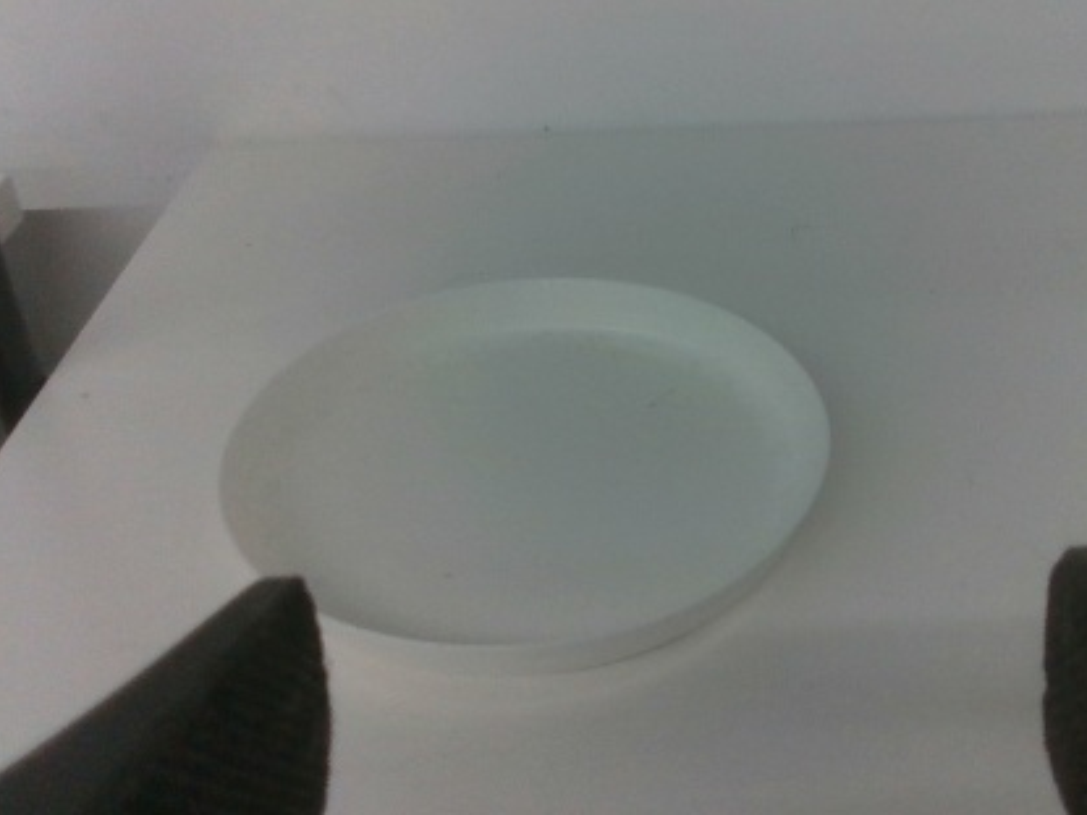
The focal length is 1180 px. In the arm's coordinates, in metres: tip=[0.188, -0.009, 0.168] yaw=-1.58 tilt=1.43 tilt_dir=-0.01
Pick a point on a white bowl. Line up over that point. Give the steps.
White bowl: at (530, 462)
Where the gripper would land: below the picture
Offset right in the picture ~ -0.043 m
Offset up in the picture ~ 0.222 m
Picture right, in the arm's axes = (cos(yaw), sin(yaw)) = (cos(-1.58), sin(-1.58)) = (-0.009, -1.000)
Picture up, in the arm's axes = (-sin(yaw), cos(yaw)) = (1.000, -0.009)
Move = offset right * picture right + offset up * picture up = -0.043 * (-0.009, -1.000) + 0.222 * (1.000, -0.009) = (0.222, 0.041) m
Target = tip + move = (0.188, -0.009) + (0.222, 0.041) = (0.410, 0.032) m
Length of the move = sqrt(0.222**2 + 0.041**2) = 0.226 m
Already lined up (within 0.02 m)? 0.226 >= 0.02, so no
